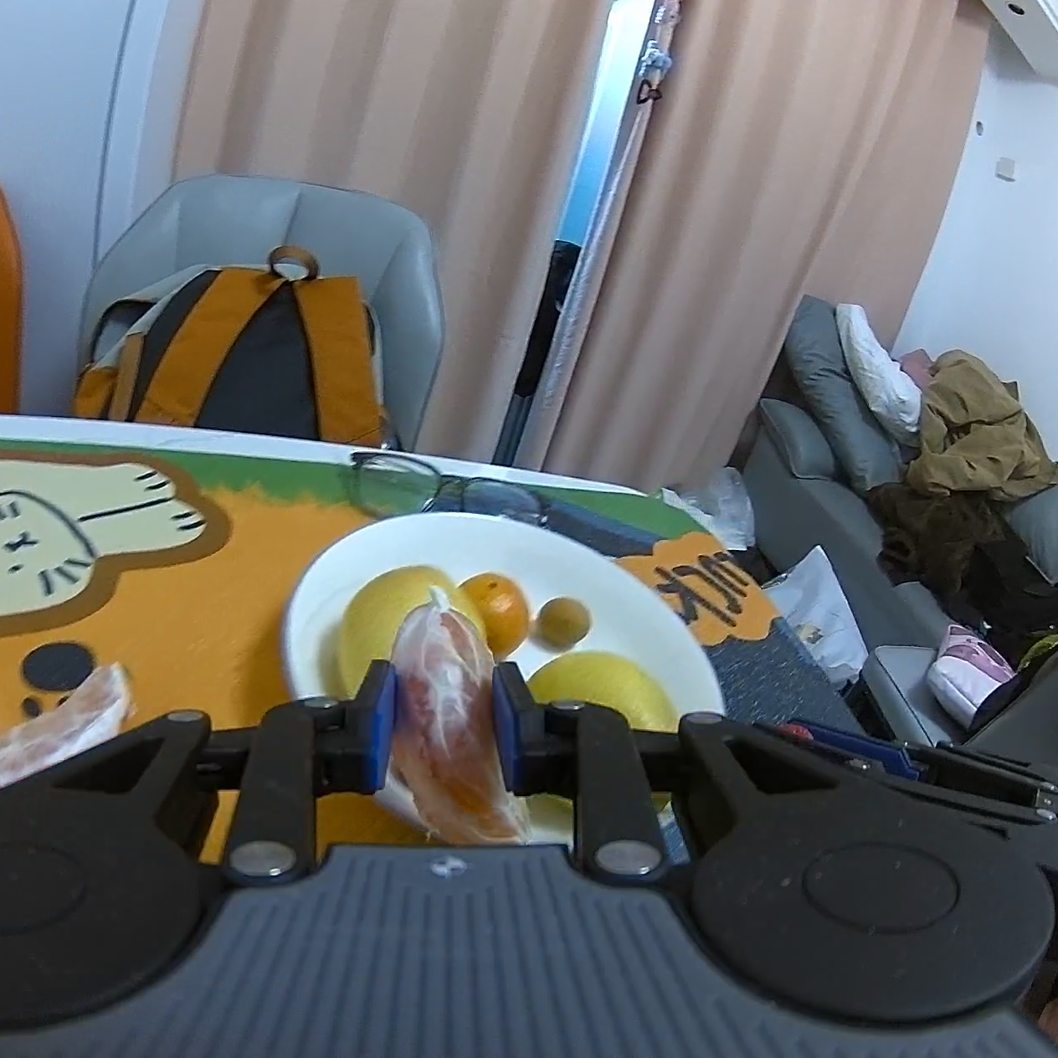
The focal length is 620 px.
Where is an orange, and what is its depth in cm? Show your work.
Pixel: (500, 603)
Edge pixels: (483, 573), (518, 646)
Apparent size = √((518 − 483)² + (646 − 573)²) = 81 px
True size ≈ 3.9 cm
Depth = focal length × true size / apparent size = 620 × 3.9 / 81 = 29.9 cm
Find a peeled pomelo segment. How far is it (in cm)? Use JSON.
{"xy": [91, 716], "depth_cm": 20.4}
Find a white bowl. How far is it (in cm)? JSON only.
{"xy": [635, 625], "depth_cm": 32.3}
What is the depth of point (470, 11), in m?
1.058
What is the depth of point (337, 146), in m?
1.201
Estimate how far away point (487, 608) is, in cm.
28.9
